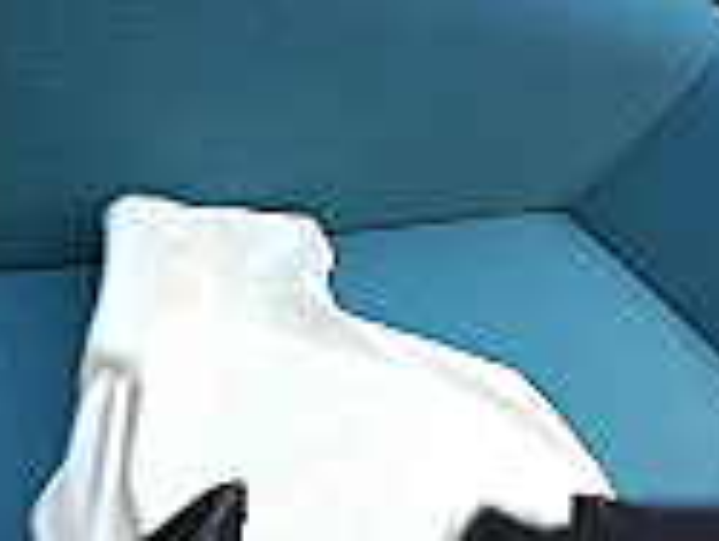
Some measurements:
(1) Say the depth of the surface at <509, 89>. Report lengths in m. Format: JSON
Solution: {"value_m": 0.567}
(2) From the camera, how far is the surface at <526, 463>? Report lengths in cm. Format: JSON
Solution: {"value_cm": 55.3}
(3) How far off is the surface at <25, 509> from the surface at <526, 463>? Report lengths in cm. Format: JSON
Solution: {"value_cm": 46.3}
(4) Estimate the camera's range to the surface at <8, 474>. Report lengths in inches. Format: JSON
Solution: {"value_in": 13.2}
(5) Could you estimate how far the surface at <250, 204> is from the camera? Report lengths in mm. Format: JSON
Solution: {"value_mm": 490}
